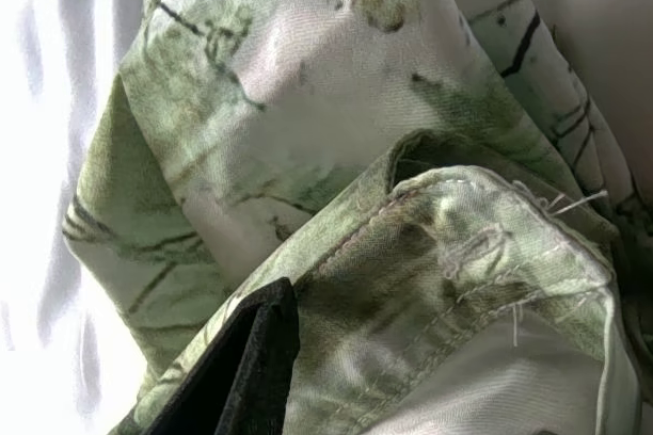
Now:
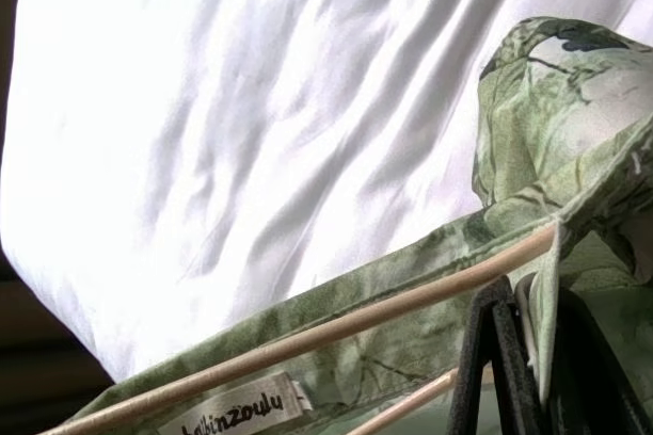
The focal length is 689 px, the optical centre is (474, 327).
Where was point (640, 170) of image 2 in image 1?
moved
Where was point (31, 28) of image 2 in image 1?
out of view
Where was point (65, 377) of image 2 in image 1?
hidden
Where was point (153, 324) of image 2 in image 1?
out of view
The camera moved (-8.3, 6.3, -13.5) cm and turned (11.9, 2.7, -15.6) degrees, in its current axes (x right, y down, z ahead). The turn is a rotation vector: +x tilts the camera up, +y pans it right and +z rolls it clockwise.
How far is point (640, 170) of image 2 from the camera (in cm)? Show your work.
In image 1: it moved, so can't triangulate
Estimated depth ≈ 13.0 cm
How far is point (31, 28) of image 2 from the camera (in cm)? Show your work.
In image 1: out of view, so can't triangulate
Estimated depth ≈ 57.9 cm
